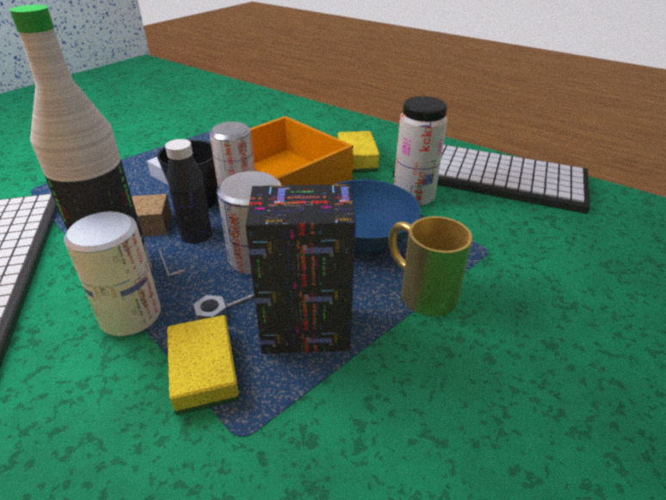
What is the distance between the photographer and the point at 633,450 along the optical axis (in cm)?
41.6

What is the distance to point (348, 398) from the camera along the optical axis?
17.89 inches

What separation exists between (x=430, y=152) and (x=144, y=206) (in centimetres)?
40.2

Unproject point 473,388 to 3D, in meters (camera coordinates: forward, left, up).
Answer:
(0.465, -0.137, -0.135)

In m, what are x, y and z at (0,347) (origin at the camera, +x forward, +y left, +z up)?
(0.482, 0.338, -0.099)

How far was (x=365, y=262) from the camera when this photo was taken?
615 mm

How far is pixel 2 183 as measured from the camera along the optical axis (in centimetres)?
77.3

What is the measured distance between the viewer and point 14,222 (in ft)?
2.138

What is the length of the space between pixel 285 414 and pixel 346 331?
0.325 ft

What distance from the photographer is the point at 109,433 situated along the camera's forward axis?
0.423 metres

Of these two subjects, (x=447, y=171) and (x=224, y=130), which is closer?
(x=224, y=130)

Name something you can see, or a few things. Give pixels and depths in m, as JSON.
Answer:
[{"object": "bottle", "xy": [188, 193], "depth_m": 0.597}, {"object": "keyboard", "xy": [515, 179], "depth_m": 0.761}, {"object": "box", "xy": [302, 266], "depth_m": 0.425}, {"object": "mug", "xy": [431, 267], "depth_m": 0.498}]

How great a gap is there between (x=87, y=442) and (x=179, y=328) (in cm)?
12.6

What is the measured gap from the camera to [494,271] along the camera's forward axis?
0.605 m

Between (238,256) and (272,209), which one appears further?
(238,256)

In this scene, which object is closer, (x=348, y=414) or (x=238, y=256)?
(x=348, y=414)

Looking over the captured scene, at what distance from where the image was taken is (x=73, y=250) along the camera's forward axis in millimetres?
440

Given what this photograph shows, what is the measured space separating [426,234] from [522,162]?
36.6 centimetres
